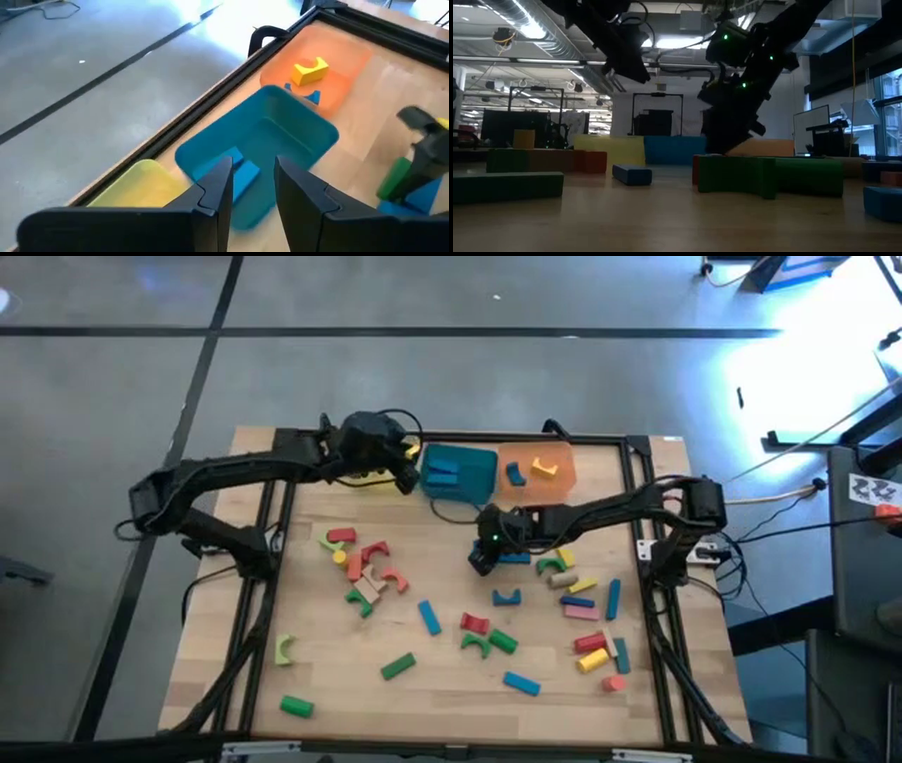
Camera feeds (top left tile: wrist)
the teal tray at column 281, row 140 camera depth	35.9 centimetres
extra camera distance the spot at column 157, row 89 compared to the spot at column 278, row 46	108.9 centimetres
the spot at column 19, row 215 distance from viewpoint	107.5 centimetres
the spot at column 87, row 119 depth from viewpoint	139.9 centimetres
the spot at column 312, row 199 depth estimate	6.5 centimetres
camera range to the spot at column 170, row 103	148.8 centimetres
